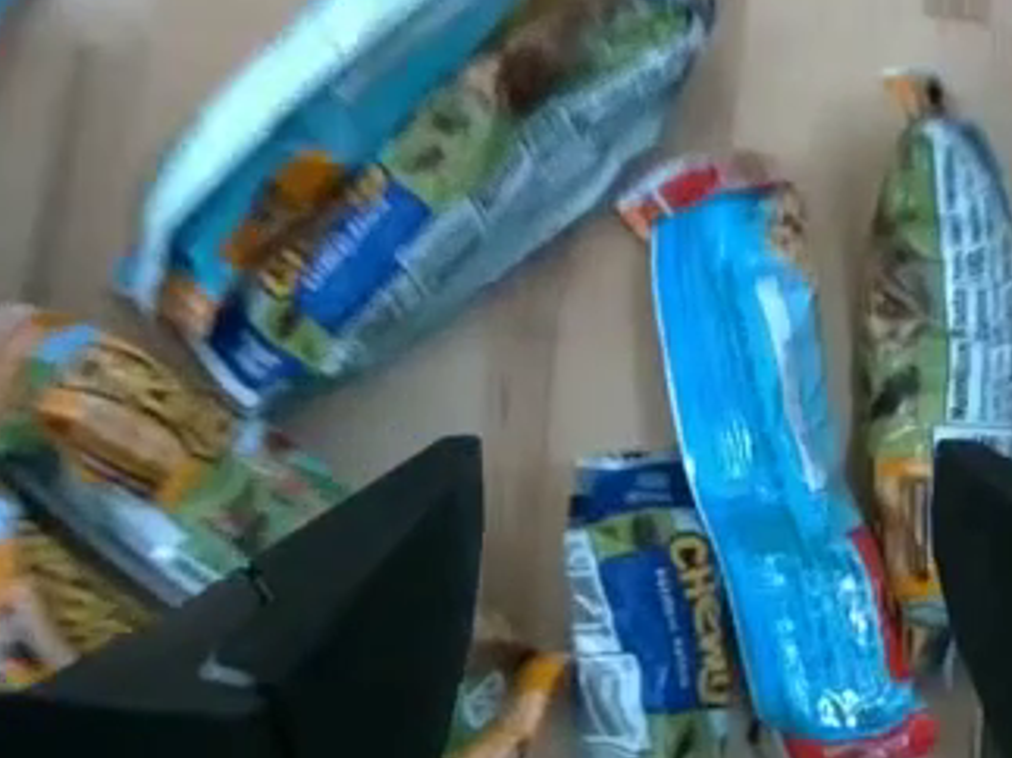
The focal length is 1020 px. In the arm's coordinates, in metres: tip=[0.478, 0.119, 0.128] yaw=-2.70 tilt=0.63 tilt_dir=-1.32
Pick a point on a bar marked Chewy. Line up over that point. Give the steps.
Bar marked Chewy: at (640, 640)
Going straight down, the gripper lands at: (608, 525)
Gap right in the image ≈ 0.005 m
Gap up in the image ≈ -0.021 m
Image right, in the arm's axes = (cos(yaw), sin(yaw)) = (cos(-2.70), sin(-2.70)) = (-0.904, -0.427)
Image up, in the arm's axes = (-sin(yaw), cos(yaw)) = (0.427, -0.904)
Move = gap right × image right + gap up × image up = 0.005 × (-0.904, -0.427) + (-0.021) × (0.427, -0.904) = (-0.013, 0.017) m
New position = tip + move = (0.478, 0.119) + (-0.013, 0.017) = (0.465, 0.136) m
Distance to move = √((-0.013)² + 0.017²) = 0.021 m
Already lined up (within 0.02 m)? 0.021 ≥ 0.02, so no
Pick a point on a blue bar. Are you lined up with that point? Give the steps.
Blue bar: at (759, 436)
Going straight down, the gripper lands at: (608, 525)
Gap right in the image ≈ 0.029 m
Gap up in the image ≈ 0.017 m
Image right, in the arm's axes = (cos(yaw), sin(yaw)) = (cos(-2.70), sin(-2.70)) = (-0.904, -0.427)
Image up, in the arm's axes = (-sin(yaw), cos(yaw)) = (0.427, -0.904)
Move = gap right × image right + gap up × image up = 0.029 × (-0.904, -0.427) + 0.017 × (0.427, -0.904) = (-0.019, -0.028) m
New position = tip + move = (0.478, 0.119) + (-0.019, -0.028) = (0.459, 0.091) m
Distance to move = √((-0.019)² + (-0.028)²) = 0.034 m
Lined up (within 0.02 m)? 0.034 ≥ 0.02, so no
